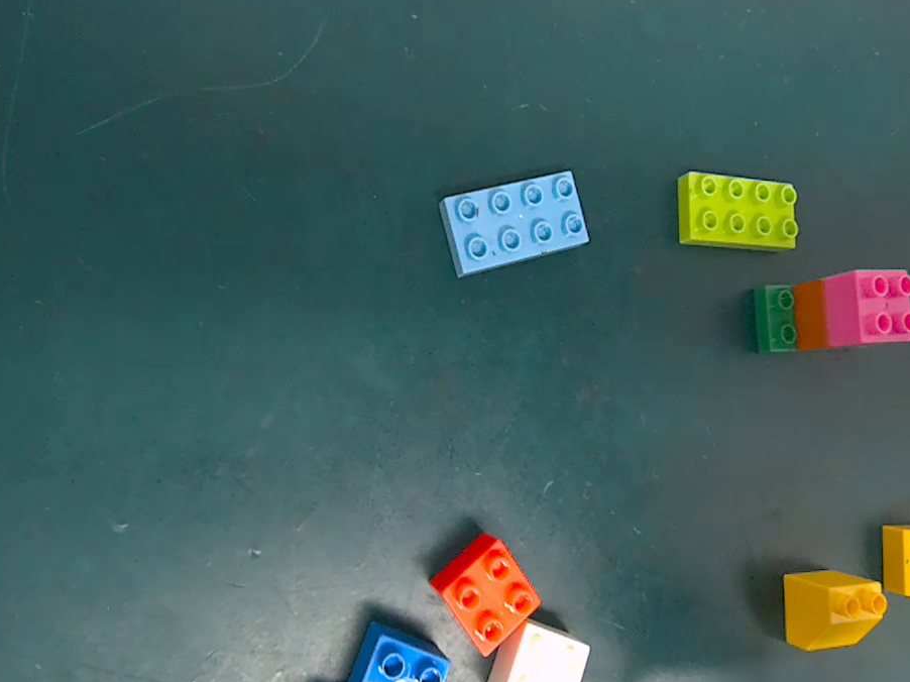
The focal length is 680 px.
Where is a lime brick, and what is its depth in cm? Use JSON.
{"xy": [736, 210], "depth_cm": 32.8}
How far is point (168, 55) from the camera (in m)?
0.26
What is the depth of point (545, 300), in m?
0.31
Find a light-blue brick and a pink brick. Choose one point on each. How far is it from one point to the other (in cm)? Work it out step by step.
Light-blue brick: pixel (513, 222), depth ≈ 29.5 cm
Pink brick: pixel (871, 306), depth ≈ 30.4 cm
Offset in the image plane ≈ 16.5 cm
Depth offset = 30.4 − 29.5 = 0.9 cm
Straight-line distance = √(offset in the image plane² + depth offset²) = √(16.5² + 0.9²) = 16.5 cm
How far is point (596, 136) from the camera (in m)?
0.32
